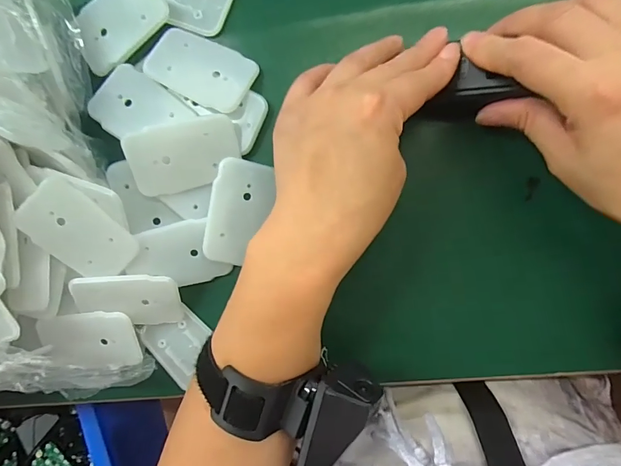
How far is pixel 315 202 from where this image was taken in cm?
19.1

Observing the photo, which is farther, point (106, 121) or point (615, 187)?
point (106, 121)

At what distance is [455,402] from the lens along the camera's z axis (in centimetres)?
29.6

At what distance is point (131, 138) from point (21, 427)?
1.474 feet

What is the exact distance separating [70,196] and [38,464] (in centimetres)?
40.7

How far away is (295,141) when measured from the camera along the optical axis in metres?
0.20

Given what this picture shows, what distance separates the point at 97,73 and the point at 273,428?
250mm

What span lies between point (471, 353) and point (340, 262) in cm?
14.8

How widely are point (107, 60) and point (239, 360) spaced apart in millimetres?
215

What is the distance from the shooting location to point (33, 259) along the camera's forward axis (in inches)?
9.65

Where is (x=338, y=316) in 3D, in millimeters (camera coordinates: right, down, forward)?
(19, 58, 272)

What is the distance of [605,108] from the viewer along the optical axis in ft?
0.57

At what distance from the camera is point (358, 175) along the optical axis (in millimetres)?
183

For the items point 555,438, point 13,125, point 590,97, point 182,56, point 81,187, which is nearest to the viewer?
point 590,97

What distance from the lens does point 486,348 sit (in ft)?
0.92

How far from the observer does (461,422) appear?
0.937 ft

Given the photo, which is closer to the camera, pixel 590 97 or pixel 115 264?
pixel 590 97

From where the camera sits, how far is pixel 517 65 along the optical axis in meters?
0.19

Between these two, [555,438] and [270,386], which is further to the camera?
[555,438]

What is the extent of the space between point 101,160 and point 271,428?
0.20m

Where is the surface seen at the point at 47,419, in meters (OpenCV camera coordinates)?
(-0.322, 0.228, 0.472)

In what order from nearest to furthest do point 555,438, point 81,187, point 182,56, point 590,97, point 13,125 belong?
point 590,97 → point 13,125 → point 81,187 → point 182,56 → point 555,438

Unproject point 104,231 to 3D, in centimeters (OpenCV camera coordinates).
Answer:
(-12.9, -0.1, 24.3)
